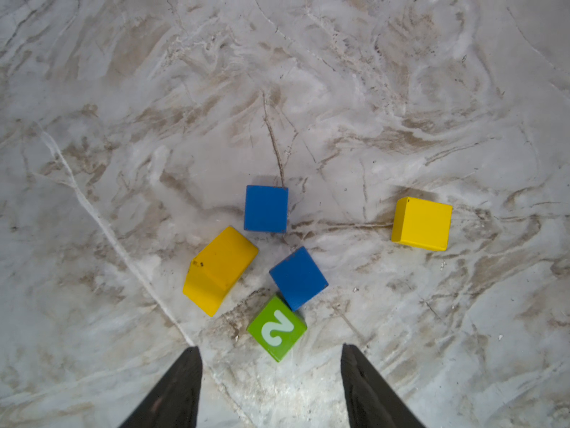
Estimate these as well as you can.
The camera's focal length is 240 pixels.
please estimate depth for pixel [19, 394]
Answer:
Somewhere near 167 millimetres.
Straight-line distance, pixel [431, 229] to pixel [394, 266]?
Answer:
34 millimetres
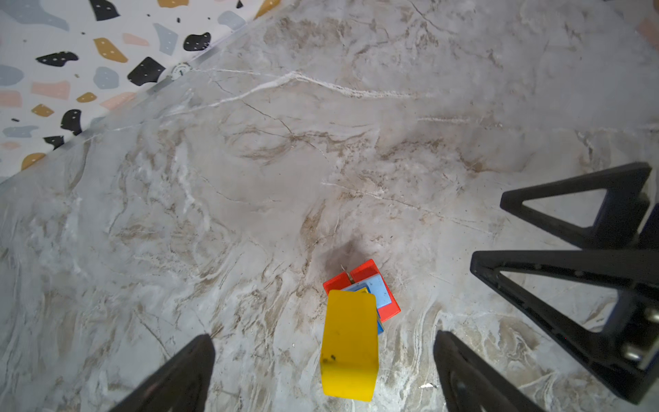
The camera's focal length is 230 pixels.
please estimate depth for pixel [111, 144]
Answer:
Somewhere near 389 millimetres.
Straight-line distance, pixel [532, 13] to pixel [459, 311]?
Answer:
405 millimetres
